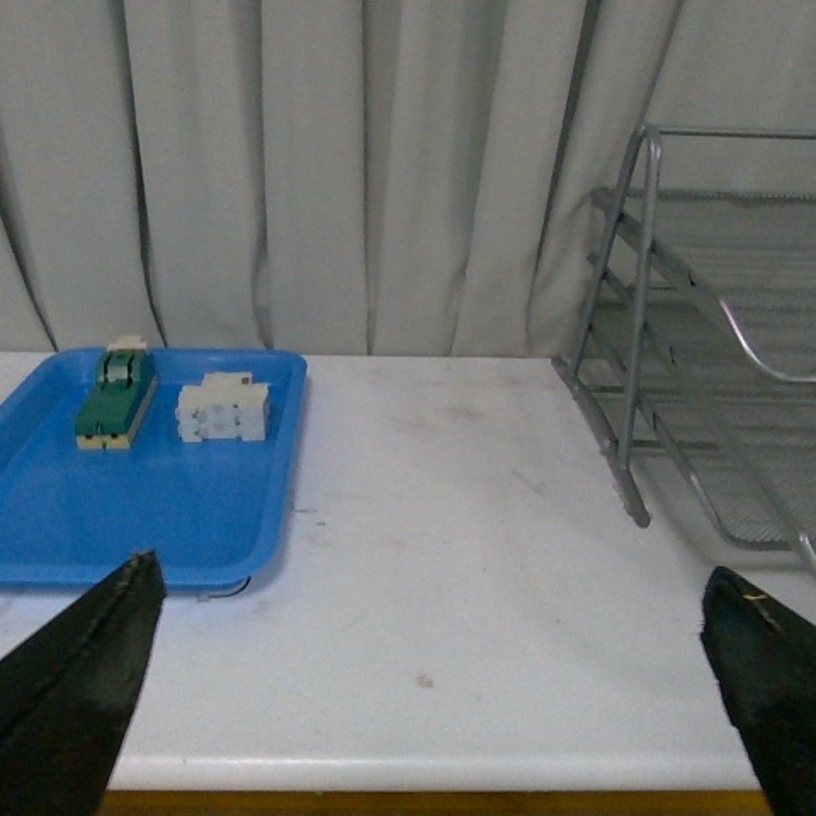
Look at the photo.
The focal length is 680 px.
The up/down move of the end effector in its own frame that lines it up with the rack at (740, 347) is 9.0 centimeters down.
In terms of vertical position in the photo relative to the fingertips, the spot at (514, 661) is further down.
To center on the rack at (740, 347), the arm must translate right.
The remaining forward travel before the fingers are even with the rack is 27.9 centimeters.
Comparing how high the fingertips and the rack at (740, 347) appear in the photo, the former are lower.
